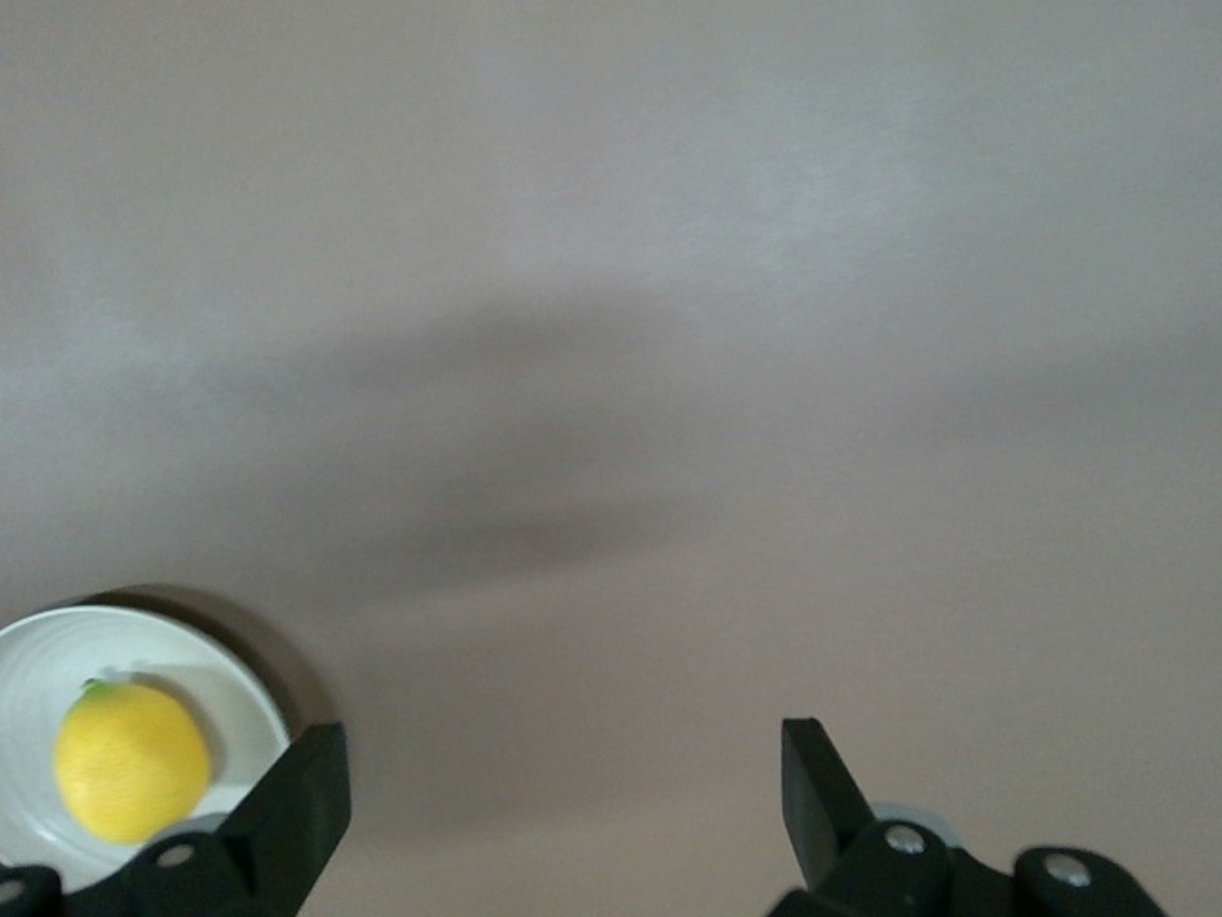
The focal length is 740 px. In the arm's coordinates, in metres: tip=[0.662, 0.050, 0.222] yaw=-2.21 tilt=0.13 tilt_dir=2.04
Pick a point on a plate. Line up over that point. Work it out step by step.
Plate: pixel (39, 660)
Where the gripper would land: (616, 473)
Error right in the picture ≈ -0.326 m
Error up in the picture ≈ -0.106 m
Picture right, in the arm's axes = (cos(yaw), sin(yaw)) = (cos(-2.21), sin(-2.21)) = (-0.597, -0.803)
Picture up, in the arm's axes = (-sin(yaw), cos(yaw)) = (0.803, -0.597)
Move = error right · picture right + error up · picture up = -0.326 · (-0.597, -0.803) + (-0.106) · (0.803, -0.597) = (0.110, 0.325) m
Goal = tip + move = (0.662, 0.050) + (0.110, 0.325) = (0.772, 0.375) m
Length of the move = √(0.110² + 0.325²) = 0.343 m
Lined up to begin with (within 0.02 m)? 0.343 ≥ 0.02, so no
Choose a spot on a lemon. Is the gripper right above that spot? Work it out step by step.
Lemon: pixel (130, 761)
Where the gripper would land: (616, 473)
Error right in the picture ≈ -0.247 m
Error up in the picture ≈ -0.137 m
Picture right, in the arm's axes = (cos(yaw), sin(yaw)) = (cos(-2.21), sin(-2.21)) = (-0.597, -0.803)
Picture up, in the arm's axes = (-sin(yaw), cos(yaw)) = (0.803, -0.597)
Move = error right · picture right + error up · picture up = -0.247 · (-0.597, -0.803) + (-0.137) · (0.803, -0.597) = (0.037, 0.280) m
Goal = tip + move = (0.662, 0.050) + (0.037, 0.280) = (0.699, 0.330) m
Length of the move = √(0.037² + 0.280²) = 0.282 m
Lined up (within 0.02 m)? 0.282 ≥ 0.02, so no
